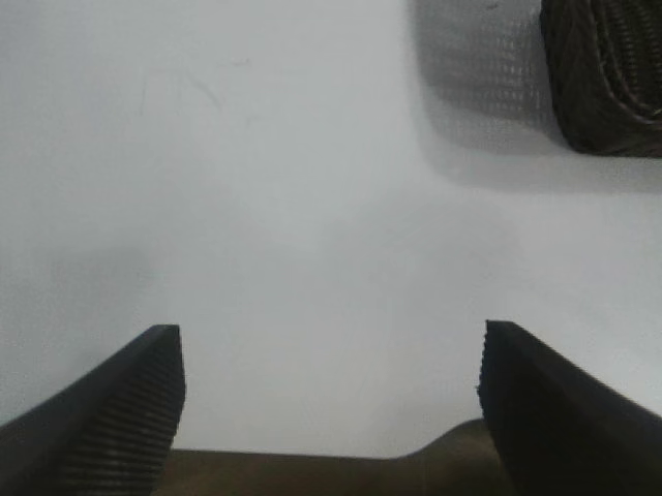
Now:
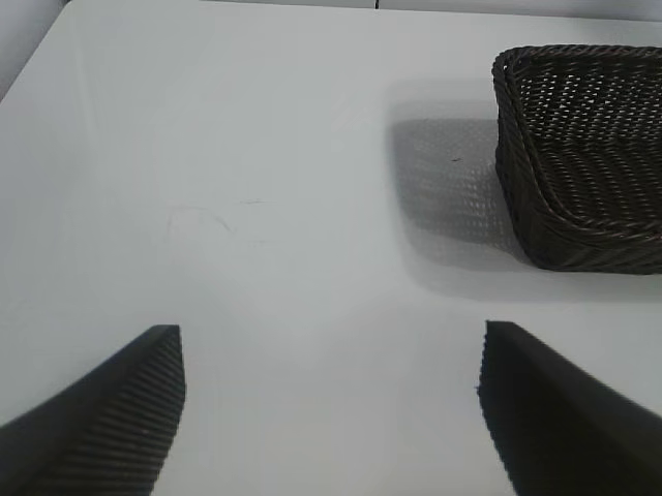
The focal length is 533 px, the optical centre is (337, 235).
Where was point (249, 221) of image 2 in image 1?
[237, 86]
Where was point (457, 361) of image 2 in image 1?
[472, 261]
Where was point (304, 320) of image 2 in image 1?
[302, 212]
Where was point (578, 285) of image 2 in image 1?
[619, 174]
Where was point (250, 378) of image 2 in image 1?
[242, 277]
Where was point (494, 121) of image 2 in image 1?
out of view
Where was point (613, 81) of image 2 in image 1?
out of view
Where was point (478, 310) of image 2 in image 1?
[501, 203]
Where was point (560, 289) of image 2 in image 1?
[597, 179]
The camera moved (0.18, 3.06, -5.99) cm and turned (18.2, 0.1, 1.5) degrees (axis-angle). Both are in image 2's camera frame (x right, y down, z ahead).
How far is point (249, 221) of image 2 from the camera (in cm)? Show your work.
Same point in image 1: (237, 86)
Lens distortion: small
Without the rotation = (237, 86) rotated by (-18.2, -0.1, -1.5) degrees = (238, 262)
Shift in y = 262 - 221 = 41 px
Pixels from centre = 262 - 235 = 27 px
Depth = (focal length × move down - pixels from centre × move ahead) / shift = (533 × 3.06 - 27 × (-5.99)) / 41 = (1630.98 - (-161.73)) / 41 = 1792.71 / 41 = 43.7 cm
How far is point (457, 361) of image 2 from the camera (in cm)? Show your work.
Same point in image 1: (472, 261)
Lens distortion: small
Without the rotation = (472, 261) rotated by (-18.2, -0.1, -1.5) degrees = (483, 436)
Shift in y = 436 - 361 = 75 px
Pixels from centre = 436 - 235 = 201 px
Depth = (focal length × move down - pixels from centre × move ahead) / shift = (533 × 3.06 - 201 × (-5.99)) / 75 = (1630.98 - (-1203.99)) / 75 = 2834.97 / 75 = 37.8 cm
